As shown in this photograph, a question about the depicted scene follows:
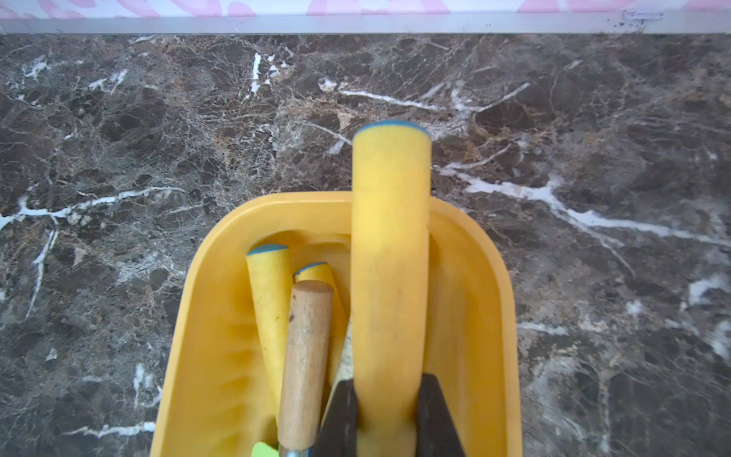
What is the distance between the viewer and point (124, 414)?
0.226 m

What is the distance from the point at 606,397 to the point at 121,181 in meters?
0.393

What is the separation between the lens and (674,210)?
183 mm

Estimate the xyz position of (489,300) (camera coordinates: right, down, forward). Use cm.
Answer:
(6.0, 3.2, 14.4)

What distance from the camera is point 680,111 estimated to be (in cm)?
19.5

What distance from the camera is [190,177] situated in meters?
0.263

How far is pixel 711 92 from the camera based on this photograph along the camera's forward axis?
19.4cm

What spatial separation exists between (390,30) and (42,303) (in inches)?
14.33

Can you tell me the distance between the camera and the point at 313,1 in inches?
11.35

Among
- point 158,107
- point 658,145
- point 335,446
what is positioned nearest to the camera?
point 335,446

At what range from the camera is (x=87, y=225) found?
0.273 metres

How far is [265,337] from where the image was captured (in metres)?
0.172

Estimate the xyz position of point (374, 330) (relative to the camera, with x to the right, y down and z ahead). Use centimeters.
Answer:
(0.3, 2.6, 8.3)

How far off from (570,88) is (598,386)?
0.184 metres

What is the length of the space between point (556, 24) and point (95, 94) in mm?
427

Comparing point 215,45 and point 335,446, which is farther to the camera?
point 215,45

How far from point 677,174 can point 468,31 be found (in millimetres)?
174

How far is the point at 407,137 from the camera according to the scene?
84 mm

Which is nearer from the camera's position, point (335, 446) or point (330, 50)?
point (335, 446)

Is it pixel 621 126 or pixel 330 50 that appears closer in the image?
pixel 621 126

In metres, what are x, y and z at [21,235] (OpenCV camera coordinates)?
(-0.312, 0.006, 0.285)

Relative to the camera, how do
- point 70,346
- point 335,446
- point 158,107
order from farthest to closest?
point 158,107 > point 70,346 > point 335,446

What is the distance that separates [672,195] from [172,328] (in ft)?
1.166
